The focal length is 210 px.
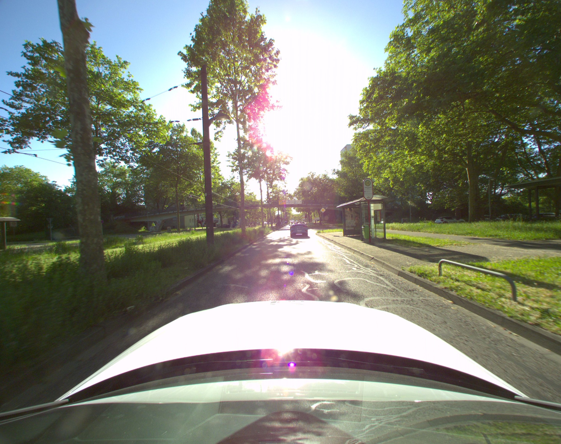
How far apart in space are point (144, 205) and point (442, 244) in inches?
2734

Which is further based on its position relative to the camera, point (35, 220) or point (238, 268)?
point (35, 220)

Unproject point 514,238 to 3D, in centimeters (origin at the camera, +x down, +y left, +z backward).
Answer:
(83, -1064, -972)

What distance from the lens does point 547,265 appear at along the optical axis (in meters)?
4.95

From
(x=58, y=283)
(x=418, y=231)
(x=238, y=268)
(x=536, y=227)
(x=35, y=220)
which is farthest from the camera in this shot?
(x=35, y=220)

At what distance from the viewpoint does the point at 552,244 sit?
7.89m

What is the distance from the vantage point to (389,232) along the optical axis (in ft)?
54.3

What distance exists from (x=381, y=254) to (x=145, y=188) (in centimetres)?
5752

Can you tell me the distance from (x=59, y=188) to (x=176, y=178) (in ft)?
73.5

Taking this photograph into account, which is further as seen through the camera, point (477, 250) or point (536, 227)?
point (536, 227)

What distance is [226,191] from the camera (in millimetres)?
67809

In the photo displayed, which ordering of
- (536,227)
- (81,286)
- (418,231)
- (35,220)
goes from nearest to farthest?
1. (81,286)
2. (536,227)
3. (418,231)
4. (35,220)

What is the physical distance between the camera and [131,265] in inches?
232

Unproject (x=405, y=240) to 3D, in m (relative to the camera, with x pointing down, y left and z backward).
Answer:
(0.99, -6.13, -10.60)

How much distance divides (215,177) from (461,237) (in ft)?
118

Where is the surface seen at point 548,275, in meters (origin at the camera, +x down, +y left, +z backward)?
(1.11, -5.49, -4.36)

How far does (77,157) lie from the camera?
3.73 meters

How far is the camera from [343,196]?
186ft

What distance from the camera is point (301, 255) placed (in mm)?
9142

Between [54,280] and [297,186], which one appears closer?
[54,280]

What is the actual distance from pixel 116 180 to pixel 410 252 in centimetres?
6697

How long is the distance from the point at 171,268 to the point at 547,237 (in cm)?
1546

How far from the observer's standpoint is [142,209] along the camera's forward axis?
57.9 metres
